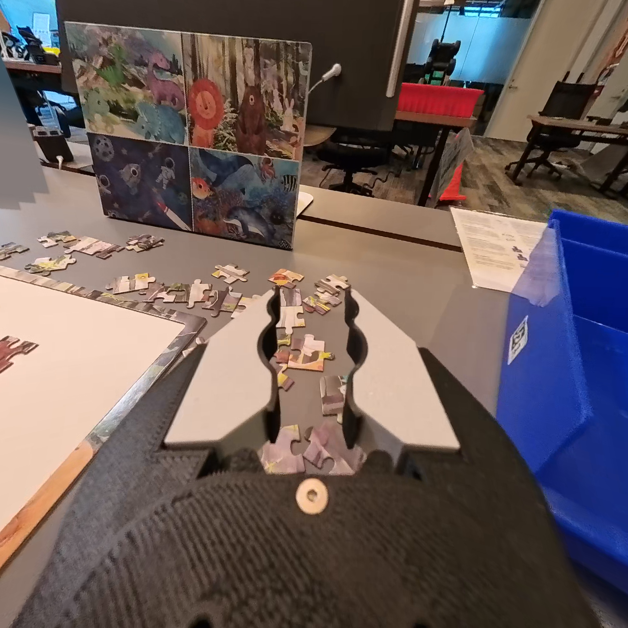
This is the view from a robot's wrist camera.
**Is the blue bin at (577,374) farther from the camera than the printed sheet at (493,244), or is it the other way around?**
printed sheet

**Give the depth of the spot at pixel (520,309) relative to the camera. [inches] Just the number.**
10.3

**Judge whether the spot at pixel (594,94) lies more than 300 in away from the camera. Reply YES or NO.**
NO.

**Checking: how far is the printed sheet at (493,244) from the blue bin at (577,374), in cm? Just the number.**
39.2

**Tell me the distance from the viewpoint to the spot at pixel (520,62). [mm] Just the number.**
4966

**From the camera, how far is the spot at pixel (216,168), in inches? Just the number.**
13.8

